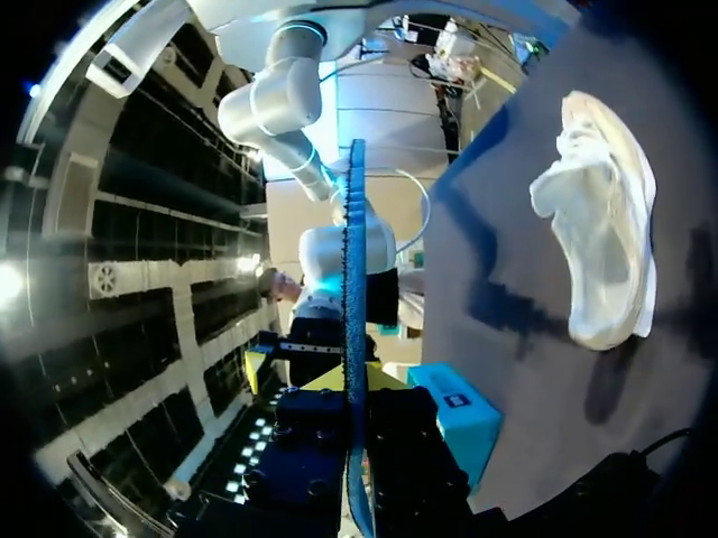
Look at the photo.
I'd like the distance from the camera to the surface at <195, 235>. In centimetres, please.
approx. 461.1 centimetres

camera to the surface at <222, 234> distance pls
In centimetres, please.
approx. 554.0 centimetres

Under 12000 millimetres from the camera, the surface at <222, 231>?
yes

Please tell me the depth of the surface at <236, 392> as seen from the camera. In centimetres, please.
approx. 551.2 centimetres

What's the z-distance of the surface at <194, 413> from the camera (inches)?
approx. 152.3 inches

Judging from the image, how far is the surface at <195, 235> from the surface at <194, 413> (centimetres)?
approx. 422.4 centimetres

